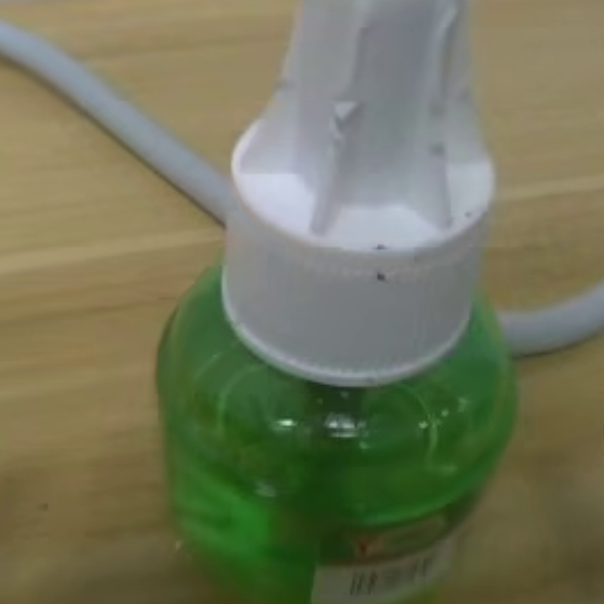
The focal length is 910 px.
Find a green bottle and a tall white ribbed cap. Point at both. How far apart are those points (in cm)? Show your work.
Green bottle: pixel (335, 378), depth ≈ 8.5 cm
Tall white ribbed cap: pixel (364, 179), depth ≈ 7.3 cm
Difference in the image plane ≈ 1.6 cm
Depth difference = 8.5 - 7.3 = 1.2 cm
Total distance = √(difference in the image plane² + depth difference²) = √(1.6² + 1.2²) = 2.0 cm
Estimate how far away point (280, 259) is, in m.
0.08
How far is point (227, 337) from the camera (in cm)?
9.1
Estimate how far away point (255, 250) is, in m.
0.08
